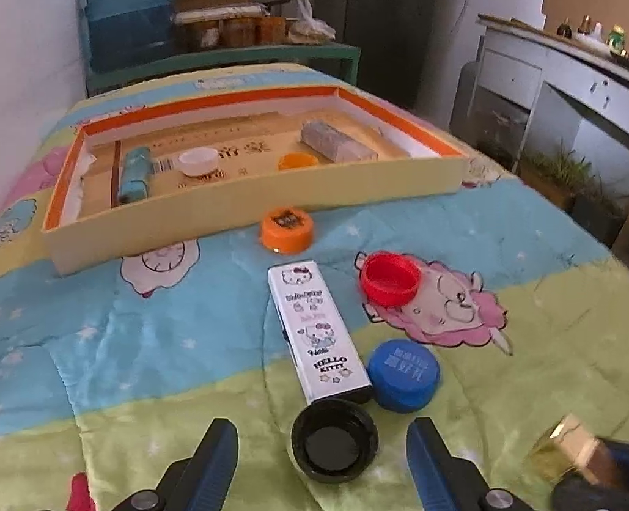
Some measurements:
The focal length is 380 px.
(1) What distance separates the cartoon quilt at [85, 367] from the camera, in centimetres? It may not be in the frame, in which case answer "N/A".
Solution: 14.2
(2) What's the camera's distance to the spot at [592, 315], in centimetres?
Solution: 19.0
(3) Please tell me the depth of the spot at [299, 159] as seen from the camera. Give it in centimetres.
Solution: 28.8
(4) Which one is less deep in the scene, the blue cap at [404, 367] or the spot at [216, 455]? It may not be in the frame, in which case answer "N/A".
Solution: spot at [216, 455]
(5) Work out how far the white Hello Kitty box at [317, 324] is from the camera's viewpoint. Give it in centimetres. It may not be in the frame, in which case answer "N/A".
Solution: 15.8
